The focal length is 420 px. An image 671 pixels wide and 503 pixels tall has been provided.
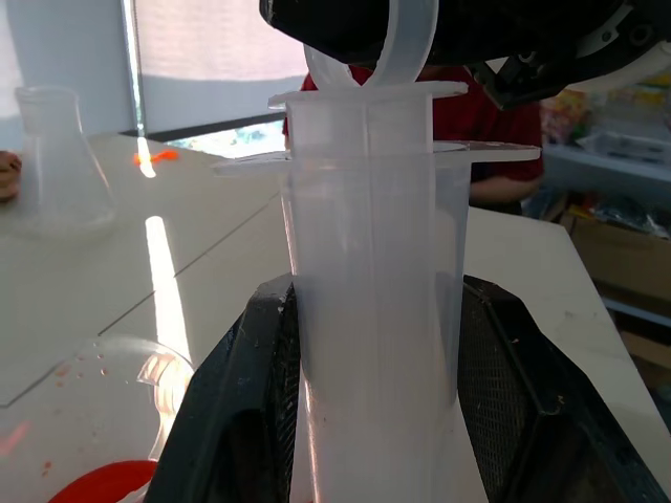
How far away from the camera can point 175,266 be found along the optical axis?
0.388 meters

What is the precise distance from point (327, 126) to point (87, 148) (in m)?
0.423

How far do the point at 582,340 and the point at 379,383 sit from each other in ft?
1.154

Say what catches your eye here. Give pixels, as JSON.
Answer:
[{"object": "clear flask", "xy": [59, 159]}]

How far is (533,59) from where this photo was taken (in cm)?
13.5

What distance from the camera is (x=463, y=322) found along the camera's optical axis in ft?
0.285

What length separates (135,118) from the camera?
1.010 m

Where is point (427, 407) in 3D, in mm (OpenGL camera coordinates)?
(20, -34, -91)

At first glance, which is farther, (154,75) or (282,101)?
(154,75)

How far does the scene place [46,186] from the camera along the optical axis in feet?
1.280

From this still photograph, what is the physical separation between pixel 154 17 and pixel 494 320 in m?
1.154

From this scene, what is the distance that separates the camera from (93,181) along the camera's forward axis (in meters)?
0.418

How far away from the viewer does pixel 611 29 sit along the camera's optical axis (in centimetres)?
12.8

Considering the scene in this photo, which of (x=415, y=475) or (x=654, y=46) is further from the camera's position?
(x=654, y=46)

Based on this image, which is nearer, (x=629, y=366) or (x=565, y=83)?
(x=565, y=83)

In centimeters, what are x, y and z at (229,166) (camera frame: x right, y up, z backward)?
(-2.2, 1.8, -8.5)

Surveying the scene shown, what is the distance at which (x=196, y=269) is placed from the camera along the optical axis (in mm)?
387

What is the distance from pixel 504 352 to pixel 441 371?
0.025m
